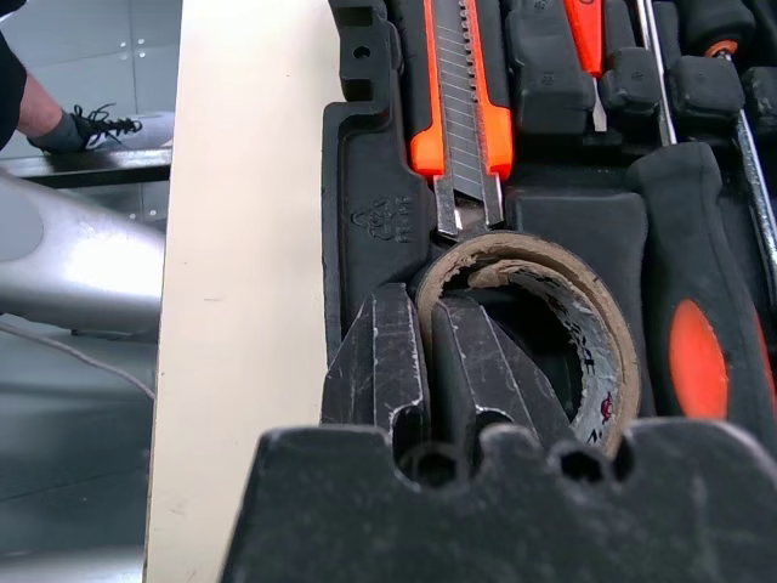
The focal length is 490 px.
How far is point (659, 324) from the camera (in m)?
0.12
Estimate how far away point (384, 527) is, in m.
0.04
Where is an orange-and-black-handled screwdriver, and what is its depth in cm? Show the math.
Pixel: (710, 371)
Opposite edges: (644, 284), (737, 269)
Apparent span = sqrt((737 - 644)**2 + (284 - 269)**2) = 94 px
True span ~ 2.2 cm
Depth = focal length * true span / apparent span = 490 * 2.2 / 94 = 11.5 cm
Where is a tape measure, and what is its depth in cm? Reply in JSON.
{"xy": [498, 260], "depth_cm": 9.6}
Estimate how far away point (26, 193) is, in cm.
31.4
